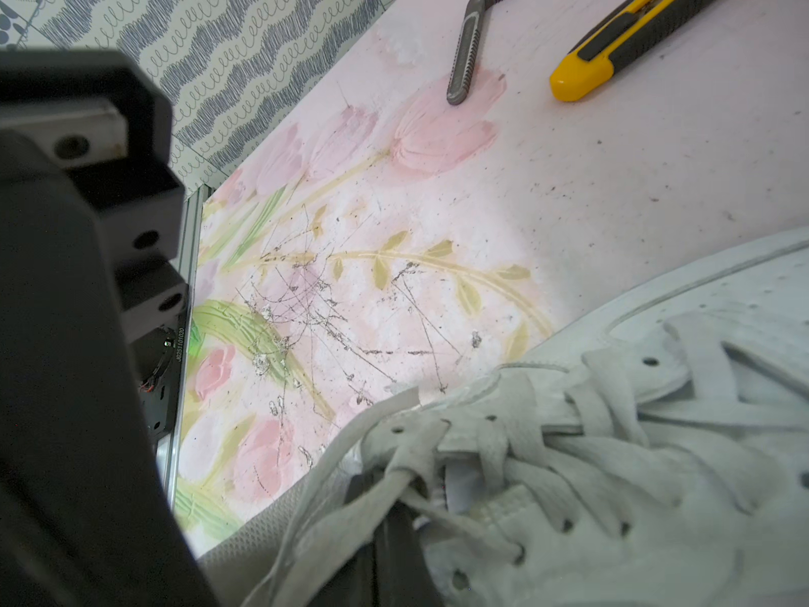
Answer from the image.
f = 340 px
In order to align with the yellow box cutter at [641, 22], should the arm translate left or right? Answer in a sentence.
To line up with the yellow box cutter at [641, 22], the gripper must shift right.
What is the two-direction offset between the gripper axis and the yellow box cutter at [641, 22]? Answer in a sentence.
The sideways and vertical offset from the gripper's axis to the yellow box cutter at [641, 22] is 16.0 cm to the right and 13.4 cm up.
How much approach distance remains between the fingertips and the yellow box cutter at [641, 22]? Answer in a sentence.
In the gripper's forward direction, the gap from the tips to the yellow box cutter at [641, 22] measures 18.6 cm.
